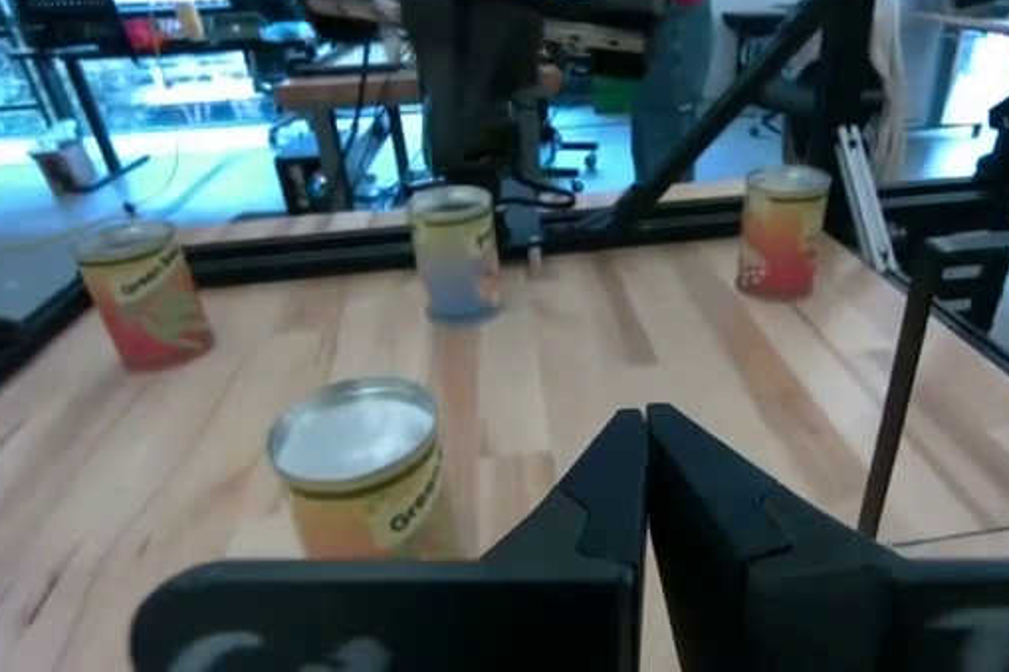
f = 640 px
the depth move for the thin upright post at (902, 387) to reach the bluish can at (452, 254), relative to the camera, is farther
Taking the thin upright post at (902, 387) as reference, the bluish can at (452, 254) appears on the left side in the photo.
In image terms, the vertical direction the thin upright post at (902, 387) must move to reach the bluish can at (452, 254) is up.
